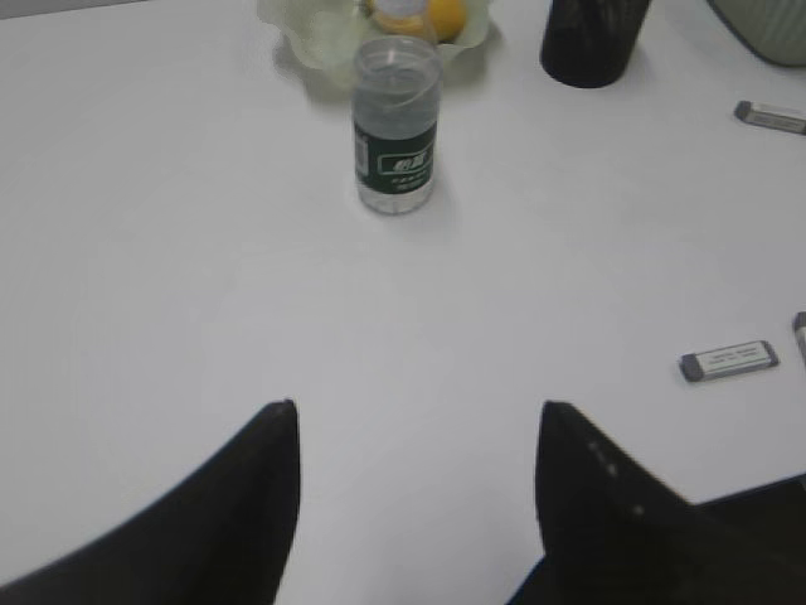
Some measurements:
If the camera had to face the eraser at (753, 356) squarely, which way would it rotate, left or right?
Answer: right
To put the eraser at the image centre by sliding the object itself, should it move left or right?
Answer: left
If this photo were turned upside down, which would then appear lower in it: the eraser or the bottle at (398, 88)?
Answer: the bottle
